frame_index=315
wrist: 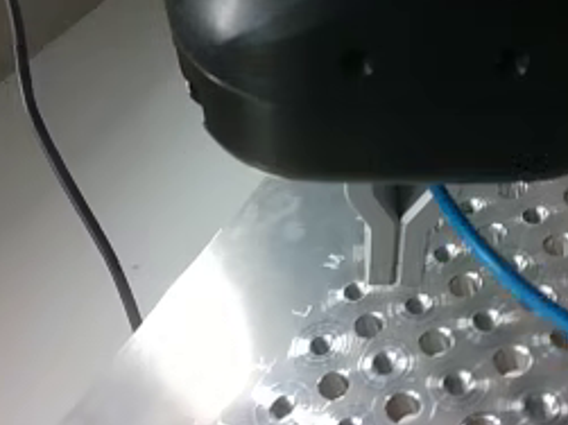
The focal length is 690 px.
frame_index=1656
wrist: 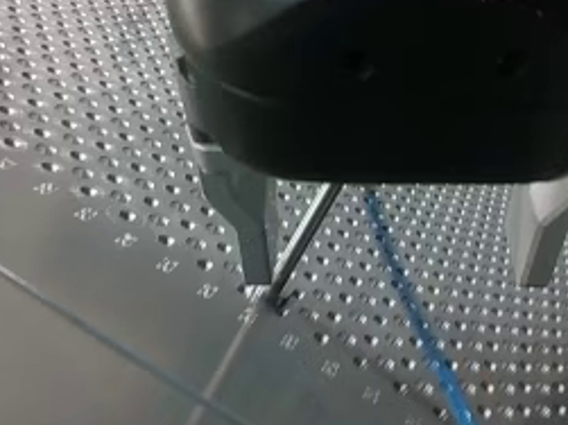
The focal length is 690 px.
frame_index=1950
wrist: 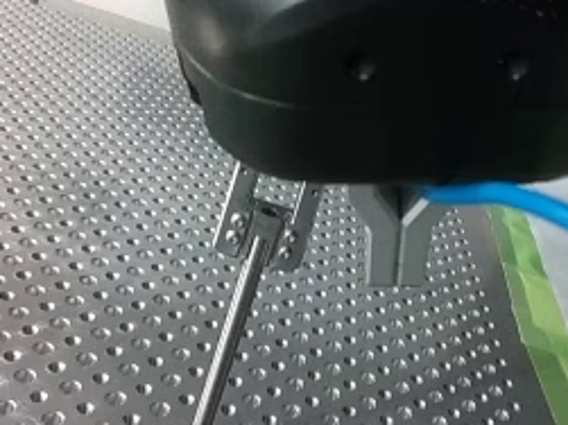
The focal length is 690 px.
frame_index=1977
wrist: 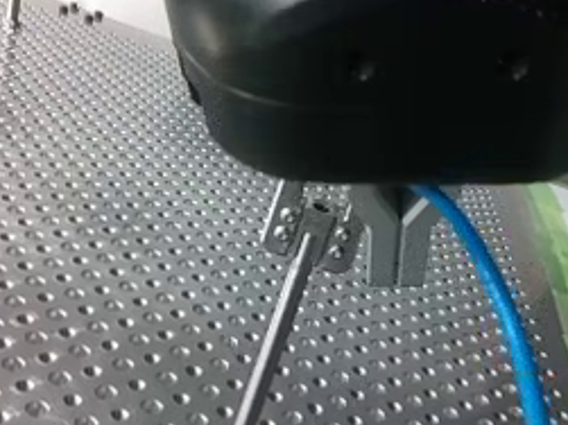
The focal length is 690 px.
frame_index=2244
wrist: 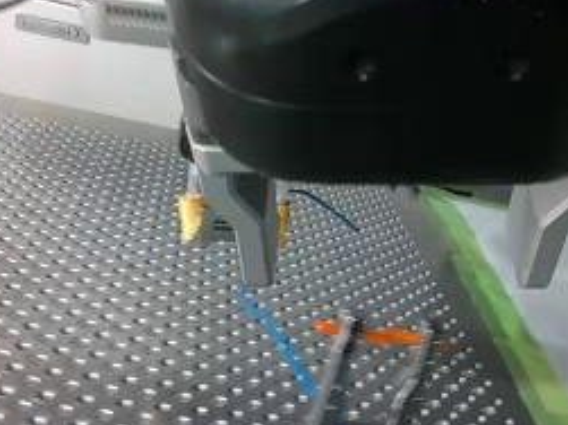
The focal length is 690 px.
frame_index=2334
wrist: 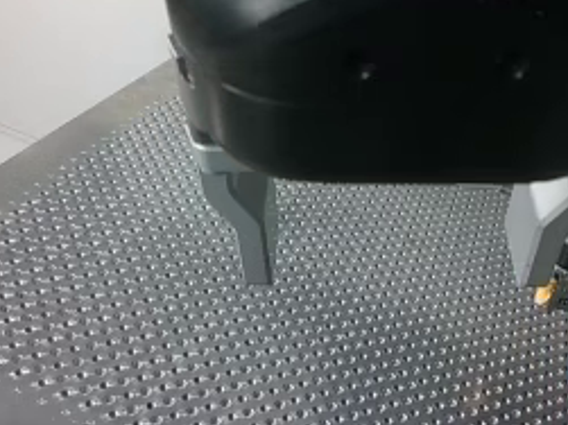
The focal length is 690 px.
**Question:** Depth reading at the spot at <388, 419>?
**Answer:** The spot at <388, 419> lies at roughly 0.58 m from the camera.

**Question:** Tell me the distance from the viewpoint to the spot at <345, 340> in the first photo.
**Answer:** The z-distance from the camera to the spot at <345, 340> in the first photo is 0.19 m.

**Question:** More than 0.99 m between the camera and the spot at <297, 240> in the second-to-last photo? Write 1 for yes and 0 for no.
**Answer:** 0

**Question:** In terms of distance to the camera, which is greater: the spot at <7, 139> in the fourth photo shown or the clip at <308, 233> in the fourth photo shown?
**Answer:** Of the spot at <7, 139> in the fourth photo shown and the clip at <308, 233> in the fourth photo shown, the one with the larger depth is the spot at <7, 139> in the fourth photo shown.

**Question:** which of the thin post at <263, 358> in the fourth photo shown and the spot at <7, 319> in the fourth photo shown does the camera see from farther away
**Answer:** Checking the thin post at <263, 358> in the fourth photo shown against the spot at <7, 319> in the fourth photo shown, the farther from the camera turns out to be the spot at <7, 319> in the fourth photo shown.

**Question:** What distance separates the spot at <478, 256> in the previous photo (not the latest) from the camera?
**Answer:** Measured from the camera, the spot at <478, 256> in the previous photo (not the latest) is 0.68 m away.

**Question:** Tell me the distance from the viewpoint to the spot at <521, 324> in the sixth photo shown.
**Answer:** The range from the camera to the spot at <521, 324> in the sixth photo shown is 0.72 m.

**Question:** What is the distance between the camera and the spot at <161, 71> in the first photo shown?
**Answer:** The depth of the spot at <161, 71> in the first photo shown is 2.06 m.

